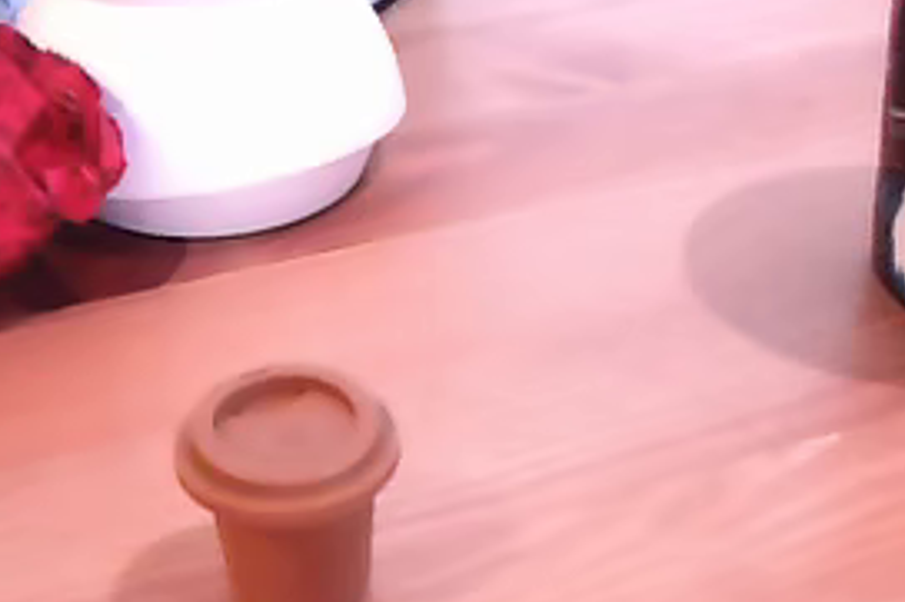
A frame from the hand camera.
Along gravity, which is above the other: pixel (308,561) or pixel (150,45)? pixel (150,45)
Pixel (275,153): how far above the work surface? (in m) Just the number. 0.020
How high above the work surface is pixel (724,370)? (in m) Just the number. 0.000
